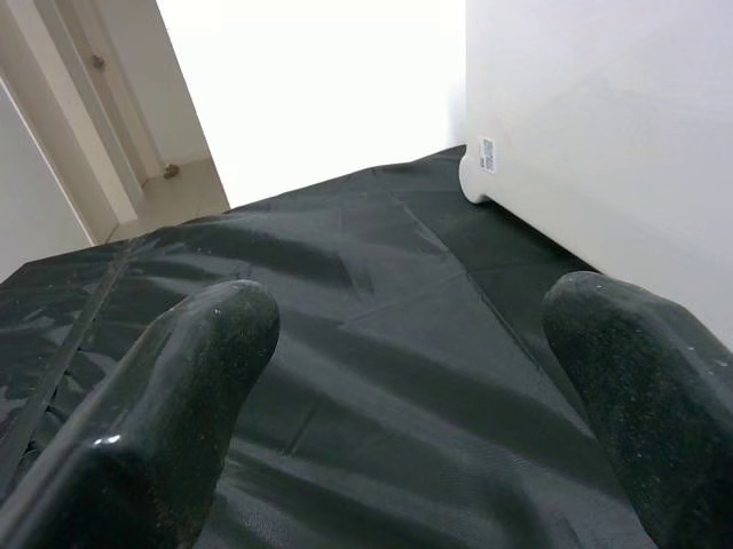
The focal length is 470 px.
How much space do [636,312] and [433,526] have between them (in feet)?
0.55

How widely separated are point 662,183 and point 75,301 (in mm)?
514

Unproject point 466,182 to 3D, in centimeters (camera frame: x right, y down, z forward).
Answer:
(10.5, -9.6, 50.9)

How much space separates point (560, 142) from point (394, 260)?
0.545 ft

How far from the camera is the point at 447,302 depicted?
13.77 inches

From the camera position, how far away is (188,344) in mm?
69

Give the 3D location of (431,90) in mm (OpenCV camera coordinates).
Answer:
(85, -249, 646)

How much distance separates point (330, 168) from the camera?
664mm

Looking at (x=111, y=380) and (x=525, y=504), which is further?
(x=525, y=504)

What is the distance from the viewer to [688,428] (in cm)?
6.0

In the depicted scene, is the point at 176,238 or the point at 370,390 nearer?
the point at 370,390

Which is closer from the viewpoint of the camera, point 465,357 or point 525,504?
point 525,504

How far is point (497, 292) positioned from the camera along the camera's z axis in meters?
0.35

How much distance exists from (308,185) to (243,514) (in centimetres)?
50.2

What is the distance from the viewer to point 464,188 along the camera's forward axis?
0.52m

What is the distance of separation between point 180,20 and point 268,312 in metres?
0.59

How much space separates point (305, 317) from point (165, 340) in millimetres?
296

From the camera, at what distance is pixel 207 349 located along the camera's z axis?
7.2cm

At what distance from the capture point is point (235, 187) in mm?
650

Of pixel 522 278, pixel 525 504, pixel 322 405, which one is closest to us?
pixel 525 504

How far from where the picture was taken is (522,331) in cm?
30.9

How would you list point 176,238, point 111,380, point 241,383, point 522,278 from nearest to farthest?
point 111,380, point 241,383, point 522,278, point 176,238

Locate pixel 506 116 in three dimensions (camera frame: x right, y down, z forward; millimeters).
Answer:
(116, -132, 397)
